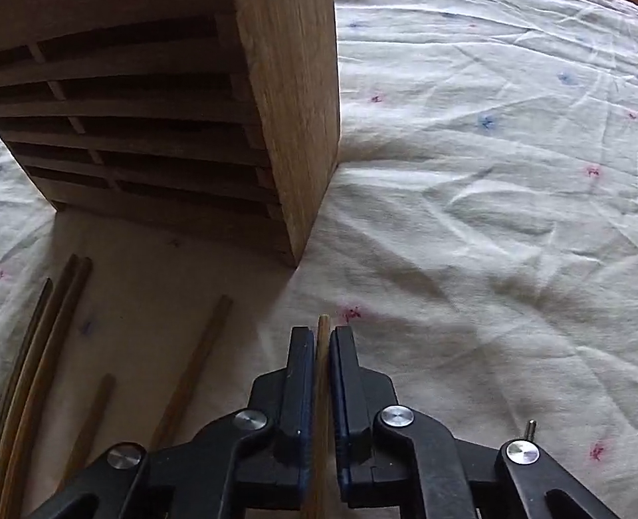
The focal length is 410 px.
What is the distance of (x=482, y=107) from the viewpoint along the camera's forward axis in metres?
0.188

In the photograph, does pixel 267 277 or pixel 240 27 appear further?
pixel 267 277

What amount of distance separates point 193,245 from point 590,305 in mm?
154

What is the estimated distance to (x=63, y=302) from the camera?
0.480 ft

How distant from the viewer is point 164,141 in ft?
0.365

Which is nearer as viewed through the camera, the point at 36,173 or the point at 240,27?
the point at 240,27

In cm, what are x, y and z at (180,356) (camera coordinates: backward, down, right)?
(-13.3, 3.4, -4.8)

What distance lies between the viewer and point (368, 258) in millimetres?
147

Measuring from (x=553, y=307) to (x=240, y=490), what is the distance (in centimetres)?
11.7

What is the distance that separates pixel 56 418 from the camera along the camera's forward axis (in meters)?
0.121

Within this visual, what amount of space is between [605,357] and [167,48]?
0.162 metres

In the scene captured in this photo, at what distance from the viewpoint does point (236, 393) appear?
4.92 inches

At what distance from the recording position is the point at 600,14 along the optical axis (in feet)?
0.809

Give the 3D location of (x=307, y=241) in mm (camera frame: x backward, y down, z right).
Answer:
(-155, -7, -4)

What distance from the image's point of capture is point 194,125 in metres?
0.106

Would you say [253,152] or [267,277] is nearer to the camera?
[253,152]

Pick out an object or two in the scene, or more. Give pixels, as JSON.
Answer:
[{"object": "wooden chopstick", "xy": [316, 476]}]

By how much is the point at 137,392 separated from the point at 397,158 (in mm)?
140
